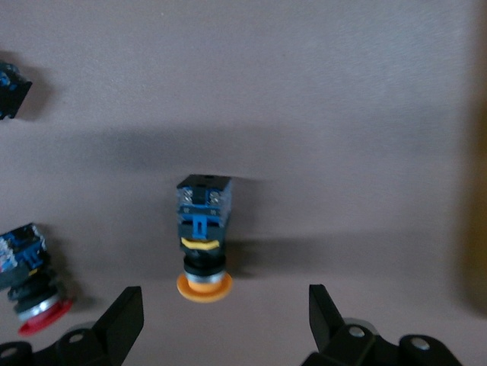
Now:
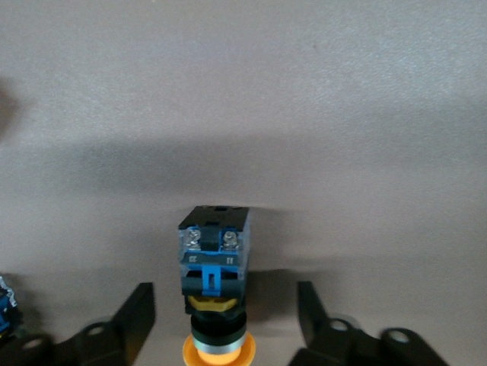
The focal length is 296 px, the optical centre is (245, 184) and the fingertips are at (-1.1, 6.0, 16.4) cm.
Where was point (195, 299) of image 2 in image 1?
[187, 240]
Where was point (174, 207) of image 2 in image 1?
[173, 174]
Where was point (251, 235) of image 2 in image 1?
[232, 198]
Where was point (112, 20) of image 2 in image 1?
[129, 26]
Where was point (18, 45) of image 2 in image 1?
[55, 42]
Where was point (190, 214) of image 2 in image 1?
[186, 179]
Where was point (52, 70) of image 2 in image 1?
[81, 64]
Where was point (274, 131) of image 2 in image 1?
[252, 119]
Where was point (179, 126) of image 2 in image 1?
[179, 111]
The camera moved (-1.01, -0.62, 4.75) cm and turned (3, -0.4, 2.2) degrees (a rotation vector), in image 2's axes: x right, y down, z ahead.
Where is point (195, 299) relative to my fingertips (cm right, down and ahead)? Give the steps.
Match in image 1: (187, 240)
Lens distortion: small
Corrected for the turn = (187, 240) rotated by (-3, 0.4, -2.2) degrees = (191, 258)
Shift in y = 258 - 299 = -41 px
Pixels from centre = 258 - 184 = 74 px
Depth = (focal length * move down - pixels from centre * move ahead) / shift = (296 * (-0.62) - 74 * 4.75) / (-41) = (-183.52 - 351.5) / (-41) = -535.02 / (-41) = 13.0 cm
Right of the camera = (x - centre x) * depth / focal length = (195 - 245) * 13.0 / 296 = -2.2 cm
Down from the camera = (y - centre y) * depth / focal length = (299 - 184) * 13.0 / 296 = 5.1 cm
From the fingertips = (right, down, depth) - fingertips = (-2.2, 5.1, 13.0) - (-1.1, 6.0, 16.4) = (-1.1, -0.9, -3.4) cm
Between the fingers? maybe
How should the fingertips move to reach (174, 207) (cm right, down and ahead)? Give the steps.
Match in image 1: (173, 174)
Lens distortion: small, but the point shifts too little to triangulate reliably
Estimated depth ~ 16.3 cm
Right of the camera = (x - centre x) * depth / focal length = (174 - 245) * 16.3 / 296 = -3.9 cm
Down from the camera = (y - centre y) * depth / focal length = (207 - 184) * 16.3 / 296 = 1.3 cm
From the fingertips = (right, down, depth) - fingertips = (-3.9, 1.3, 16.3) - (-1.1, 6.0, 16.4) = (-2.8, -4.7, -0.1) cm
Between the fingers? no
